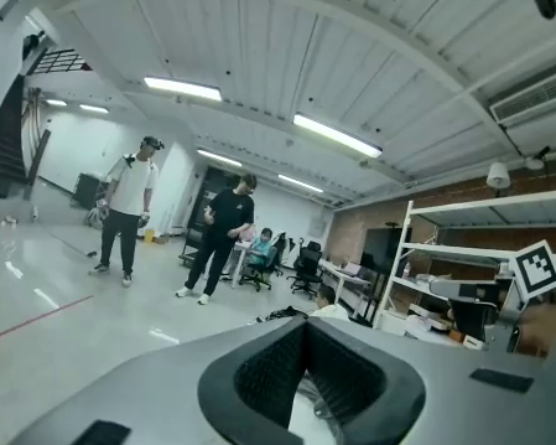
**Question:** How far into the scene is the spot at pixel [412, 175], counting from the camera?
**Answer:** about 2.934 meters

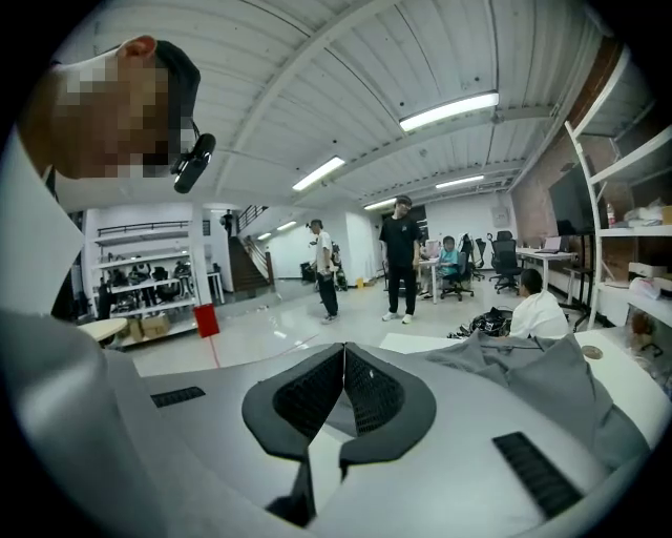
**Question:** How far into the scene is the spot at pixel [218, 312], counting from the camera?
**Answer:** about 2.859 meters

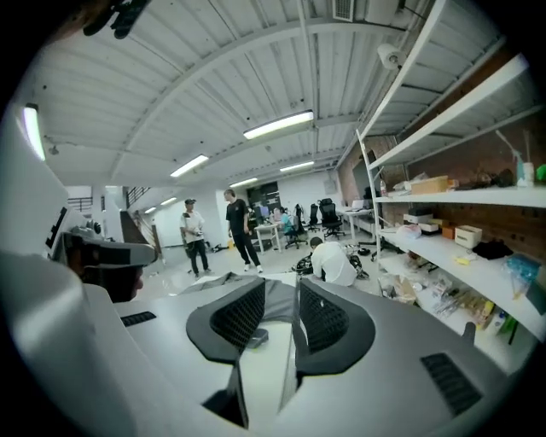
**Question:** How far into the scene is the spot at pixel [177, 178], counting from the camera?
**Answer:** about 3.575 meters

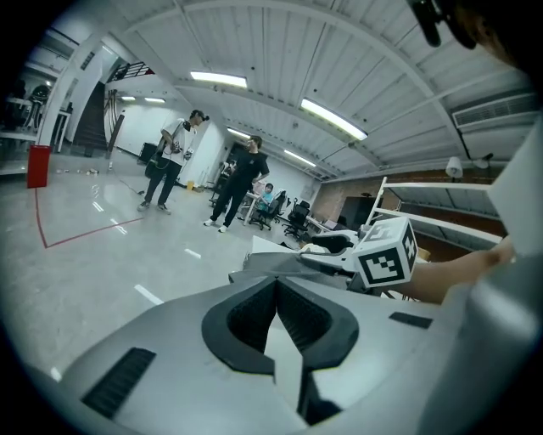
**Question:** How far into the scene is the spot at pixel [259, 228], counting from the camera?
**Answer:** about 3.287 meters

